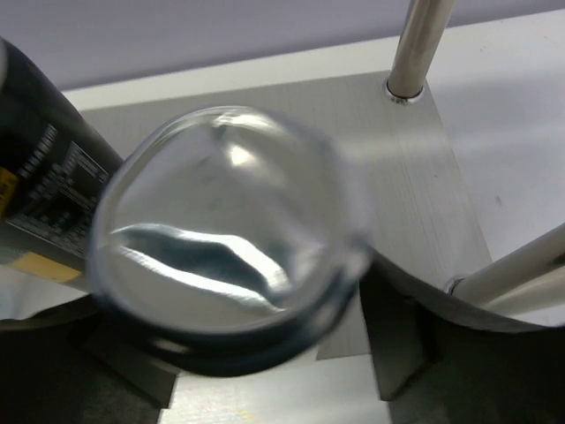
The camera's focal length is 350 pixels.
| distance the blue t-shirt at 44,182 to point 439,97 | Not in this picture |
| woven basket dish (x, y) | Not in the image |
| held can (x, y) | 225,230 |
